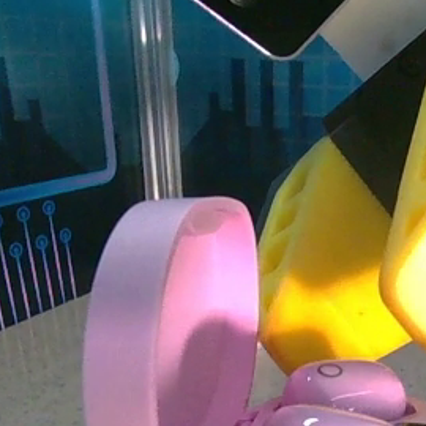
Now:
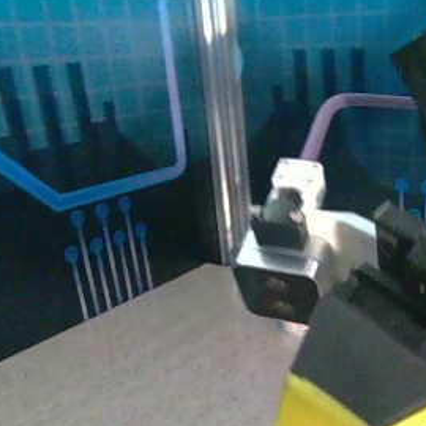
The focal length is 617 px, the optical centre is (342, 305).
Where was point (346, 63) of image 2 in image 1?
[285, 75]
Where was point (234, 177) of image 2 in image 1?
[166, 184]
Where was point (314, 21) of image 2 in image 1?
hidden
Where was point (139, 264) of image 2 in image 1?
[63, 271]
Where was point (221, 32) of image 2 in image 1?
[157, 35]
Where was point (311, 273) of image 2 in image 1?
hidden
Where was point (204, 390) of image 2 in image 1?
hidden
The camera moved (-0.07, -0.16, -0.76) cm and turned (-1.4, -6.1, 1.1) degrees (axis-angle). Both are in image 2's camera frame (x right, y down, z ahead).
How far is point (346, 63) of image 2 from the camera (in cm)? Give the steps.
Same point in image 1: (285, 75)
Lens distortion: small
Corrected for the turn = (285, 75) rotated by (1.4, 6.1, -1.1) degrees = (346, 59)
Disparity in y = 59 − 63 = -4 px, too small to triangulate
Depth ≈ 78.9 cm
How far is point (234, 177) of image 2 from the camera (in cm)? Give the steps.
Same point in image 1: (166, 184)
Lens distortion: small
Corrected for the turn = (166, 184) rotated by (1.4, 6.1, -1.1) degrees = (232, 174)
Disparity in y = 174 − 177 = -3 px, too small to triangulate
Depth ≈ 91.9 cm
